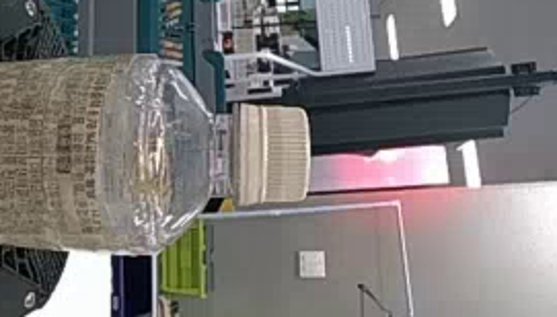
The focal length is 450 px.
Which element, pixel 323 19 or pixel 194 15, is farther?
pixel 323 19

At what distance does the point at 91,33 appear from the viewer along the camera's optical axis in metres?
0.32

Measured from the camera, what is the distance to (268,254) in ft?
7.46

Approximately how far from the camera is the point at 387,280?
2.22 m

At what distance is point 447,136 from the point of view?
1682mm

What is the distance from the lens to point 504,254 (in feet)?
7.30

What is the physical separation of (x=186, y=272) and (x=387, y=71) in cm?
119.5

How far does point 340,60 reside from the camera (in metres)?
1.69

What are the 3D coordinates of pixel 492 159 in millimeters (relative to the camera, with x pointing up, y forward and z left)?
(-5, 3637, -1638)

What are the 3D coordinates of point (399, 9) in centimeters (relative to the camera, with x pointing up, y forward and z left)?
(201.7, 618.0, -161.5)

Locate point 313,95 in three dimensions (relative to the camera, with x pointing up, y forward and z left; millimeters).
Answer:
(223, 1599, -118)

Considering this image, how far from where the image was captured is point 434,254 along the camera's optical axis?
7.371 ft

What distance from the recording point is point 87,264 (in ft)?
2.33

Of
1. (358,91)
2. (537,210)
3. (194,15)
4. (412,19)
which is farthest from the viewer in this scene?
(412,19)

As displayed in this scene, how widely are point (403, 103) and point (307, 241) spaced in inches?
36.91

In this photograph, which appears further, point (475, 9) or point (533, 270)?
point (475, 9)

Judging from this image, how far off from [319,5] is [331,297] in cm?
136.1

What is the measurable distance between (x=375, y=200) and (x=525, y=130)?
1512mm

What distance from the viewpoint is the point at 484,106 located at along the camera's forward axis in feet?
5.34

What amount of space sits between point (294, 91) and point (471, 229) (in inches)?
48.02

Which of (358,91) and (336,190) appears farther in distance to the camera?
(336,190)

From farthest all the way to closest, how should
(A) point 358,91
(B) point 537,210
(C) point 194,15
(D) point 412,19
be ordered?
(D) point 412,19
(B) point 537,210
(A) point 358,91
(C) point 194,15

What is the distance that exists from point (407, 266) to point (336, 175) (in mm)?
552
